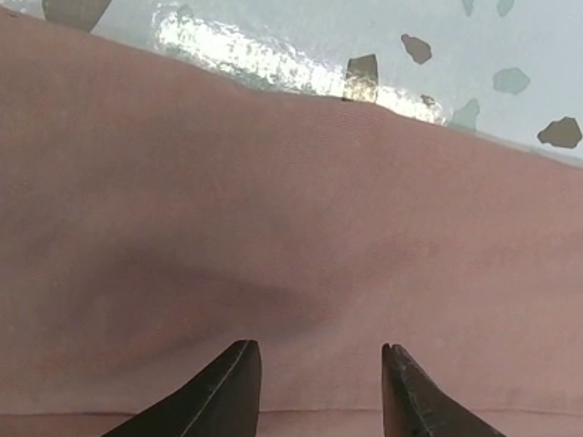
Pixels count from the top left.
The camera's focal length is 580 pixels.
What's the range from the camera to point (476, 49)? 17.7 centimetres
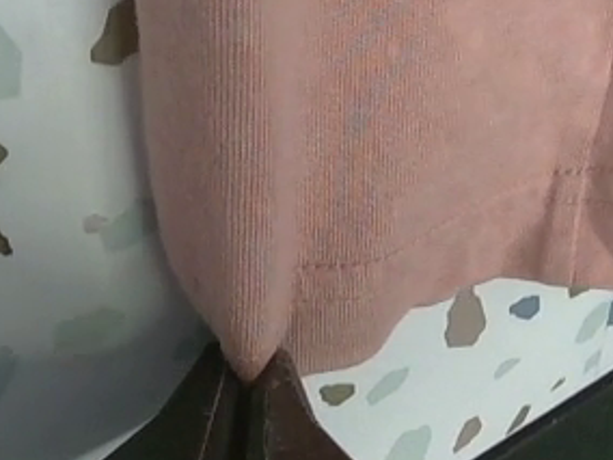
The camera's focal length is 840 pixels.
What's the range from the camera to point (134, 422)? 14.6 centimetres
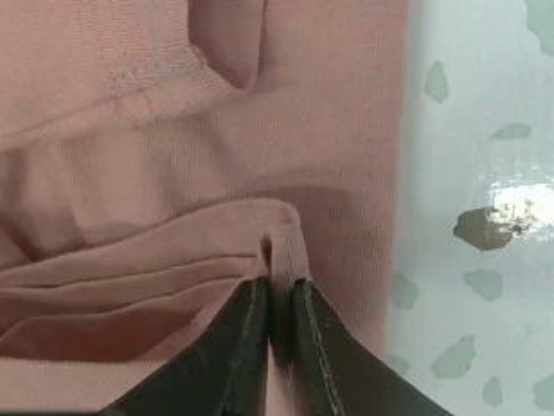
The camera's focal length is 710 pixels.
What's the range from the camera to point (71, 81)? 14.8 centimetres
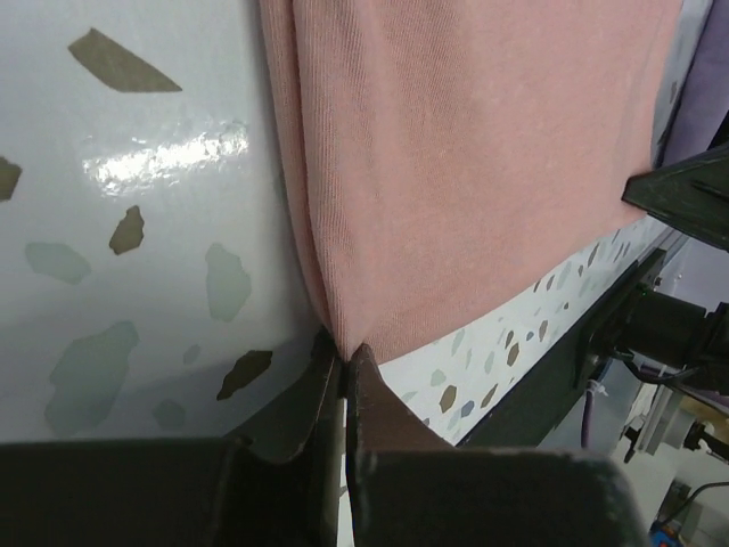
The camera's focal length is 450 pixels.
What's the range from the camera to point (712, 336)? 37.3 centimetres
